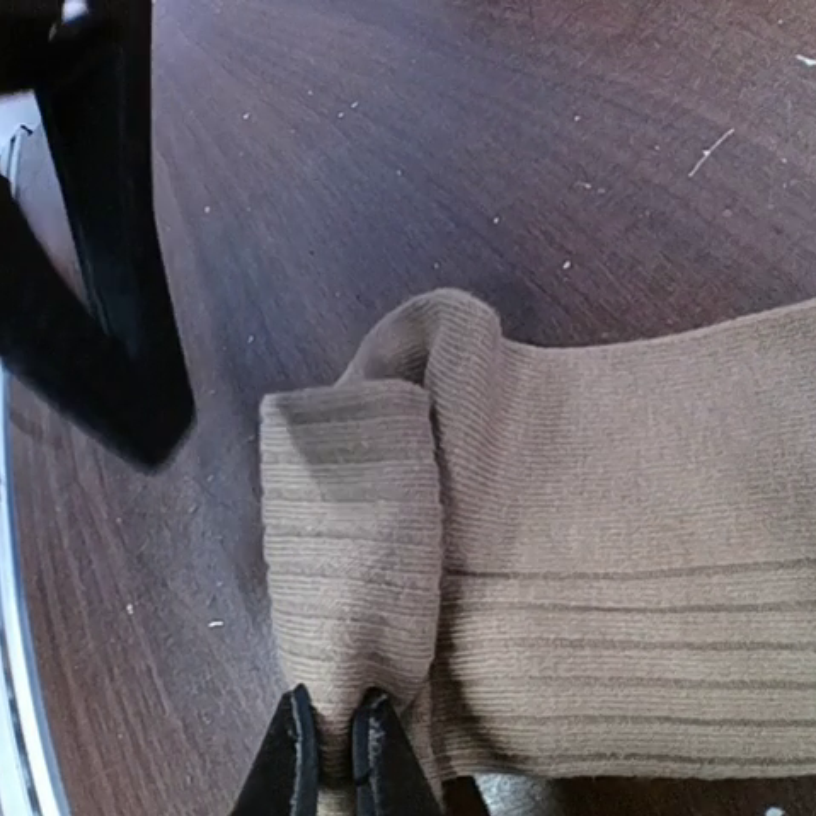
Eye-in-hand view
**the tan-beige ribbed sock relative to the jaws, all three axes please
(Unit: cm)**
right: 4.0 cm, up: 3.2 cm, forward: 0.4 cm

